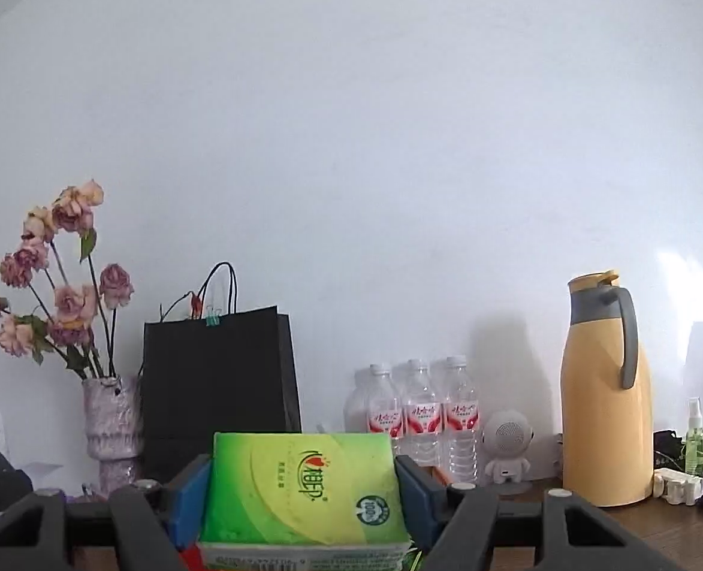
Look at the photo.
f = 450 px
Q1. Estimate the distance between the camera and point x=393, y=201.
(A) 160.3 cm
(B) 80.6 cm
(C) 40.5 cm
A1. B

Q2. From where this photo was taken, how far away is point x=473, y=187?
(A) 160.8 cm
(B) 79.8 cm
A2. B

Q3. Estimate the distance between the camera and point x=141, y=427.
(A) 101.9 cm
(B) 223.2 cm
(C) 68.9 cm
(D) 150.8 cm
A3. C

Q4. How far from the camera would you say point x=410, y=490 is?
(A) 16.5 cm
(B) 6.6 cm
(C) 10.5 cm
A4. C

